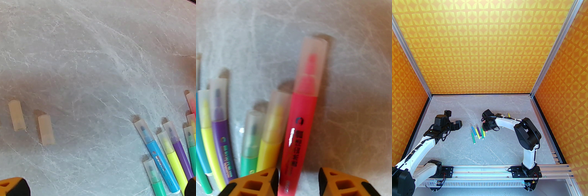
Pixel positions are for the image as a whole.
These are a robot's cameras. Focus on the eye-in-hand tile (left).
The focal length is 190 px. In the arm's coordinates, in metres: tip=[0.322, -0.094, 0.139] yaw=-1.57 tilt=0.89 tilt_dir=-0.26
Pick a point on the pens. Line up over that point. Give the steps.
Pens: pixel (181, 152)
Spot straight below the gripper: (60, 172)
Offset right in the image ≈ 0.182 m
Offset up in the image ≈ 0.020 m
Image right, in the arm's axes = (cos(yaw), sin(yaw)) = (cos(-1.57), sin(-1.57)) = (0.001, -1.000)
Image up, in the arm's axes = (-sin(yaw), cos(yaw)) = (1.000, 0.001)
Move = offset right × image right + offset up × image up = 0.182 × (0.001, -1.000) + 0.020 × (1.000, 0.001) = (0.020, -0.182) m
Goal = tip + move = (0.322, -0.094) + (0.020, -0.182) = (0.342, -0.276) m
Distance to move = √(0.020² + (-0.182)²) = 0.183 m
Lined up before the move (within 0.02 m)? 0.183 ≥ 0.02, so no
